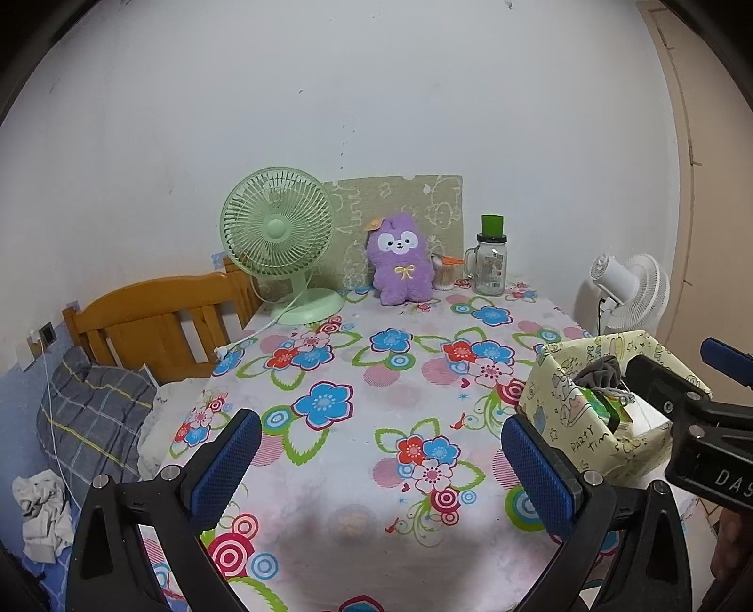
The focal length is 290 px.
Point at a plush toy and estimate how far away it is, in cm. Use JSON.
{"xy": [403, 259], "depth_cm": 62.8}
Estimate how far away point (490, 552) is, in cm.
18.1
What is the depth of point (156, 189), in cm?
57.9
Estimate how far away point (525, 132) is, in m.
0.596
